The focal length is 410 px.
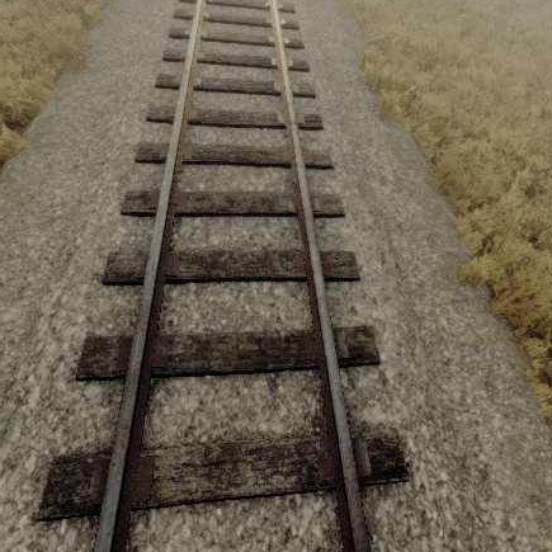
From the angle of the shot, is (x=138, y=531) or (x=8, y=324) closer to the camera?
(x=138, y=531)

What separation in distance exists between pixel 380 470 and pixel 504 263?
3.33 m

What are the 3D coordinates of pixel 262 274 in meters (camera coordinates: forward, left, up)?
(4.14, 0.12, 0.00)

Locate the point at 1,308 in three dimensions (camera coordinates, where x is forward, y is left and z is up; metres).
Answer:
(4.03, 2.46, -0.32)

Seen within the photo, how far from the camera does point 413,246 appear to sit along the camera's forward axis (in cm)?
480

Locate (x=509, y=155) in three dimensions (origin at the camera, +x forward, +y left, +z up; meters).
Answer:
(7.04, -4.26, 2.18)

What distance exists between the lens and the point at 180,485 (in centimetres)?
282

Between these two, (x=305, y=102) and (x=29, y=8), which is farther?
(x=29, y=8)

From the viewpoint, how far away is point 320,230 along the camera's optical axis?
470 centimetres

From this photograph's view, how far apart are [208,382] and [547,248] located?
523cm

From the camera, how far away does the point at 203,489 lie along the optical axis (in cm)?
281

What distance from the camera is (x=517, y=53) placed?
9922 millimetres

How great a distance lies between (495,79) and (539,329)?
709cm

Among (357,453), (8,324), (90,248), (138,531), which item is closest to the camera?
(138,531)

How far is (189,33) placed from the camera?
805cm

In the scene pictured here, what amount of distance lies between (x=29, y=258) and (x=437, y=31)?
988 cm

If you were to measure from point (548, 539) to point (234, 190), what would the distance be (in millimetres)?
4582

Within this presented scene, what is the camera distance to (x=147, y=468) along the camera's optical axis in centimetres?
289

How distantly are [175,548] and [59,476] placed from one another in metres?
0.94

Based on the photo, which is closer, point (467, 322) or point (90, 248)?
point (467, 322)

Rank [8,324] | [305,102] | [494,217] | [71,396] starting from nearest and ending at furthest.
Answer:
[71,396] < [8,324] < [494,217] < [305,102]

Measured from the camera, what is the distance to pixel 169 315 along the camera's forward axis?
3.84 m

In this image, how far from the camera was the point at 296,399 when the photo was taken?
3.31 metres
